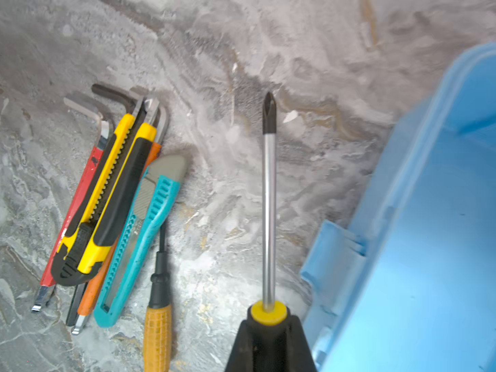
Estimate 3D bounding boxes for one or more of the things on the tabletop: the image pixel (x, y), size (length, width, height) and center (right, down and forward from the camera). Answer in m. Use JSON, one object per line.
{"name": "teal utility knife", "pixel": [158, 190], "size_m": [0.154, 0.031, 0.020], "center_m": [-0.093, 0.046, 0.201]}

